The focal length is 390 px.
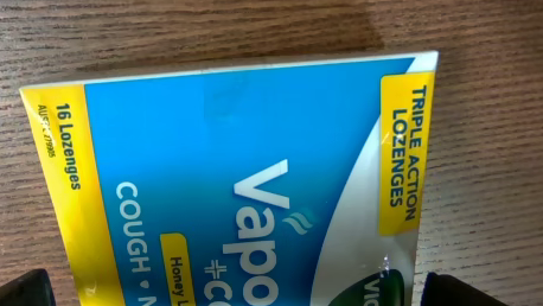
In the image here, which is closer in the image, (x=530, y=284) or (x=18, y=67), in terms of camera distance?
(x=18, y=67)

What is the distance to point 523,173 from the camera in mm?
119

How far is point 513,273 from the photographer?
0.131 meters

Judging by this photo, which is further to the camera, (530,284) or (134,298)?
(530,284)

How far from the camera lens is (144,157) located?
0.073 m

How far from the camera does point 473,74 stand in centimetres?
10.7

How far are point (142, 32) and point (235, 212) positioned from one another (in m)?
0.051

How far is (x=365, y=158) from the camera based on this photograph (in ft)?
0.257

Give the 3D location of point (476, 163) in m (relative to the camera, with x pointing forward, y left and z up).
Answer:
(0.116, -0.060, -0.003)

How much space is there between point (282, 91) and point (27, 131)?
7.1 cm

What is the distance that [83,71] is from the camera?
3.70 inches

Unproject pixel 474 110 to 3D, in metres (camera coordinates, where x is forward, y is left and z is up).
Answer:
(0.111, -0.057, 0.012)

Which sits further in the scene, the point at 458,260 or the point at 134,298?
the point at 458,260

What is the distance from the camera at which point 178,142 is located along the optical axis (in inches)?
2.86

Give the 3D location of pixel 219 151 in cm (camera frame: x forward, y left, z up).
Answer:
(7.4, 1.0, 0.0)

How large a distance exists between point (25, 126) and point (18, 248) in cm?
3.7

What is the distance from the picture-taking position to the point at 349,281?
0.087m

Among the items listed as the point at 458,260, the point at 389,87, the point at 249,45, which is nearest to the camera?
the point at 389,87

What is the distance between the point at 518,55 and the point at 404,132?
55 millimetres

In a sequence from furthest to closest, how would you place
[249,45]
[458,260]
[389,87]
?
[458,260] → [249,45] → [389,87]

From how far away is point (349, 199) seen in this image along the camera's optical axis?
0.081m

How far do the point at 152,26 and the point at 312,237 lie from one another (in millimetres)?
63
